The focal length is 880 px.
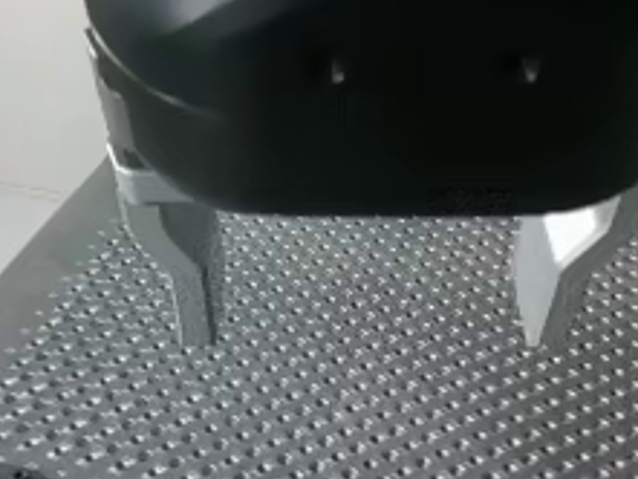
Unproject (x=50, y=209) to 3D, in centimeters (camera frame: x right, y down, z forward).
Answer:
(-64.2, -7.2, 209.8)

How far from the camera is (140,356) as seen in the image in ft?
1.91

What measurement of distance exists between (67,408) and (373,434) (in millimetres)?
191

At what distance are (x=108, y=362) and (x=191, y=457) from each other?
0.10 m

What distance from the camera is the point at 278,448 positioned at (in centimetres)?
52.1

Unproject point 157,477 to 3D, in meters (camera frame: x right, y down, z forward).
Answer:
(-0.094, 0.138, 0.501)

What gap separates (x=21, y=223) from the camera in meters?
2.06

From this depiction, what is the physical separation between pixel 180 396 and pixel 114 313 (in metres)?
0.10

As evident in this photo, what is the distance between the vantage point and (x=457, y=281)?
654mm

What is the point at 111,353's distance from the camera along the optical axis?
58.3 cm

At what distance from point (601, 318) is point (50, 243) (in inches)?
16.40

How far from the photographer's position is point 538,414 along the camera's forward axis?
55.0 cm

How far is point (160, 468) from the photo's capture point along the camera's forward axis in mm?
506

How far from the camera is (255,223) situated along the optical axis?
0.71 m

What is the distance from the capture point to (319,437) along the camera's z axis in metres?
0.53

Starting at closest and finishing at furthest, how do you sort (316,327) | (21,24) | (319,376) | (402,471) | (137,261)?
(402,471) → (319,376) → (316,327) → (137,261) → (21,24)

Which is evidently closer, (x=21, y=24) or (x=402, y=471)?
(x=402, y=471)

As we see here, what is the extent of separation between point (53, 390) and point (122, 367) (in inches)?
1.81

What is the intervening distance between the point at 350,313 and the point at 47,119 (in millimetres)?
1527

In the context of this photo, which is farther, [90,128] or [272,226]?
[90,128]

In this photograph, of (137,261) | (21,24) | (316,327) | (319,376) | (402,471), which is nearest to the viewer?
(402,471)

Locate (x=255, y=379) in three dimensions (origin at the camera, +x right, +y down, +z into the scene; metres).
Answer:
(-0.041, 0.091, 0.566)

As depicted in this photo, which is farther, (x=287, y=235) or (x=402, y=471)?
(x=287, y=235)
